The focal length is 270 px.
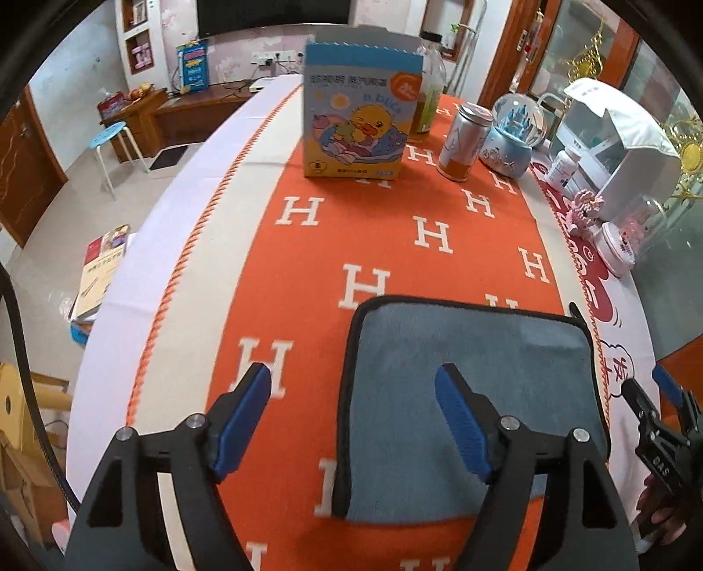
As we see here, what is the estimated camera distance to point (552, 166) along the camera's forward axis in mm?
393

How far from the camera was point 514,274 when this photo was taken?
0.282 metres

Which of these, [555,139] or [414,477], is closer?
[414,477]

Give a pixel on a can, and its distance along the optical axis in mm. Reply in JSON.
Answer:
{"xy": [465, 141], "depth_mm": 295}

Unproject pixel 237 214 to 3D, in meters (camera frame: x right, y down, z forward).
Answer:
(-0.129, -0.096, 0.281)

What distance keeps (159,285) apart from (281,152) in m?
0.250

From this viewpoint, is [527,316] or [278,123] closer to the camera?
[527,316]

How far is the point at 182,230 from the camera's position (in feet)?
0.865

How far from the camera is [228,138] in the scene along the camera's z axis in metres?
0.362

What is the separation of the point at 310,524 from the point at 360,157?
1.222ft

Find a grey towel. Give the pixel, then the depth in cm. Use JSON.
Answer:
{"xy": [474, 374], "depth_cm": 20.6}

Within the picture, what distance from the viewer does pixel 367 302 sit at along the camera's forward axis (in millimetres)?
228

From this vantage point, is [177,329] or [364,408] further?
[177,329]

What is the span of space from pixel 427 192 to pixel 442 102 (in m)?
0.452

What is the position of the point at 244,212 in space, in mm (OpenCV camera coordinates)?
(-121, -98, 282)

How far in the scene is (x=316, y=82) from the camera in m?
0.204

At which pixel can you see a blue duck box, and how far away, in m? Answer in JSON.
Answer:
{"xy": [357, 119], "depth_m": 0.248}

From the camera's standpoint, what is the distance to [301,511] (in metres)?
0.154

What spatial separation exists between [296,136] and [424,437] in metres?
0.433

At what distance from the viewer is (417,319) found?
225 millimetres
